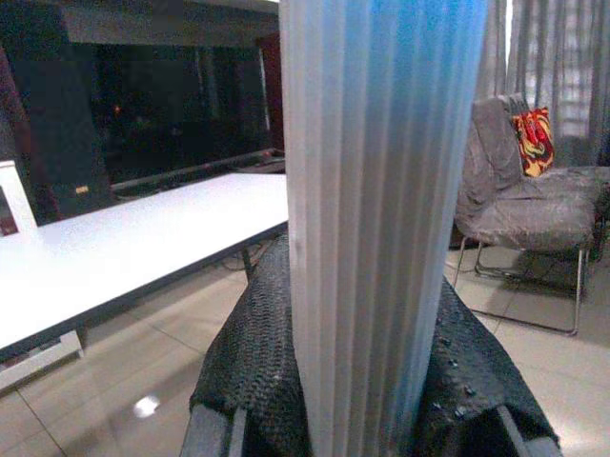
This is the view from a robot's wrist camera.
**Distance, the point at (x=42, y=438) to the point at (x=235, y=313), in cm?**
150.5cm

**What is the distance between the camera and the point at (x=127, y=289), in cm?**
61.5cm

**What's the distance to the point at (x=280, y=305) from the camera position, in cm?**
6.5cm

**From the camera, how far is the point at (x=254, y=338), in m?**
0.062m

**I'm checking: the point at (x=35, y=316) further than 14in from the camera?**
yes

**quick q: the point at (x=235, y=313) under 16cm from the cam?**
yes

